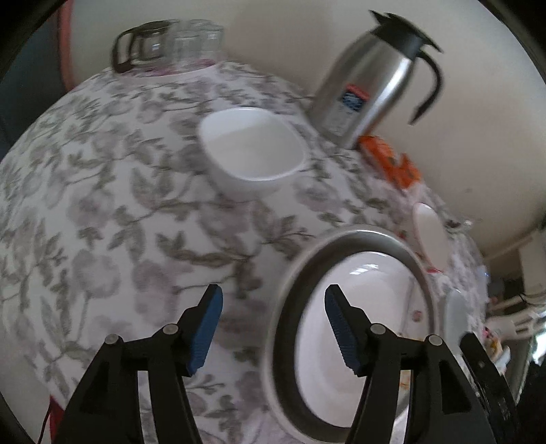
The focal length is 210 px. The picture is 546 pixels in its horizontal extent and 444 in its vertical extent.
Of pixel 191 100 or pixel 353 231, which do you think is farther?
pixel 191 100

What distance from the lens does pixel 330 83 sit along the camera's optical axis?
265 millimetres

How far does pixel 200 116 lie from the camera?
0.267m

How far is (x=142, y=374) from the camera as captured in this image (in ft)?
0.442

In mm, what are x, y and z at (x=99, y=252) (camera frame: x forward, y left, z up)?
(161, 178, -19)

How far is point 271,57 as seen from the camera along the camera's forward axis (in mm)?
367

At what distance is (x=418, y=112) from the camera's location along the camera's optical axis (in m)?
0.237

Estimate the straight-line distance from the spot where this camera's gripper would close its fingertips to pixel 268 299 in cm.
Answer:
7.8

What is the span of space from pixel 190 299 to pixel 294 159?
17.8 centimetres

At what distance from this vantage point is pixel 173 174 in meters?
0.219

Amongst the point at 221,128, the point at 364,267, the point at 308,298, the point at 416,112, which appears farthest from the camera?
the point at 416,112

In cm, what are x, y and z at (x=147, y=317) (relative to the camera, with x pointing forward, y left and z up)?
(15.9, 11.6, -7.6)

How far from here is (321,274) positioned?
0.165 meters

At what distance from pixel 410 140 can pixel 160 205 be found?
54.0 centimetres

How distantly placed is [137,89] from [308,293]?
16.94 inches

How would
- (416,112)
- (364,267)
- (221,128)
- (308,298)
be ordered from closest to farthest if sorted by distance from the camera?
(308,298), (364,267), (221,128), (416,112)

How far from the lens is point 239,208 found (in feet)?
0.754

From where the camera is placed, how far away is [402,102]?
1.099 ft

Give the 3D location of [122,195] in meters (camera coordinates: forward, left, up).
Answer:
(0.190, 0.169, 0.044)

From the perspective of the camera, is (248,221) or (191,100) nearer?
(248,221)

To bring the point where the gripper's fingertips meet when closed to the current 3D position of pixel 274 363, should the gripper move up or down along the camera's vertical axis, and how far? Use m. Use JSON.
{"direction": "down", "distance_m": 0.055}

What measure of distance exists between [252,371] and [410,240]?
0.255 m

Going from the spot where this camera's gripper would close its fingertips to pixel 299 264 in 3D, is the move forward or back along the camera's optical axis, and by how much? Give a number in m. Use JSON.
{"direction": "forward", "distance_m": 0.029}

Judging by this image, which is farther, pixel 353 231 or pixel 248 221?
pixel 248 221

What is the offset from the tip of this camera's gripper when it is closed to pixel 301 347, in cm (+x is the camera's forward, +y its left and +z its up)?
(0.7, -2.2, -4.8)

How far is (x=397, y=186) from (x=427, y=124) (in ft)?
0.668

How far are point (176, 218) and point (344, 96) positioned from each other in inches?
11.56
